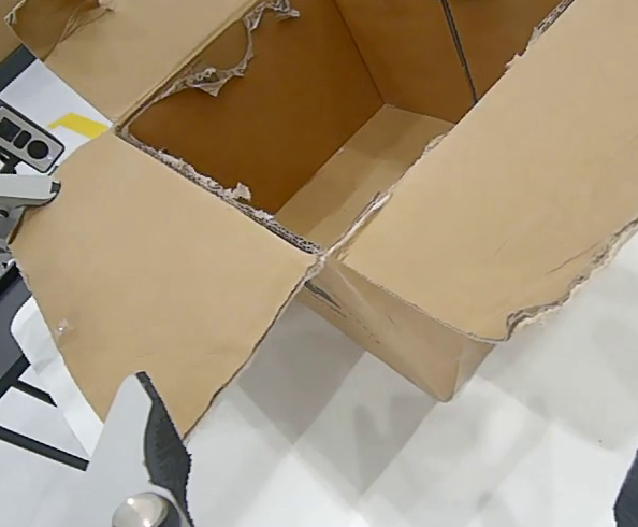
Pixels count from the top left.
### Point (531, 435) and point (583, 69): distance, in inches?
approximately 8.2 inches

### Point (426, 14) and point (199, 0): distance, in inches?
approximately 7.6 inches

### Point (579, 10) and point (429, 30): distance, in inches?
approximately 8.8 inches

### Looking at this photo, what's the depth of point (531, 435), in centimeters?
approximately 29.2 centimeters

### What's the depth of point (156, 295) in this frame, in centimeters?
approximately 28.5 centimeters

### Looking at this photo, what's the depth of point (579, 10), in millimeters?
approximately 240 millimeters

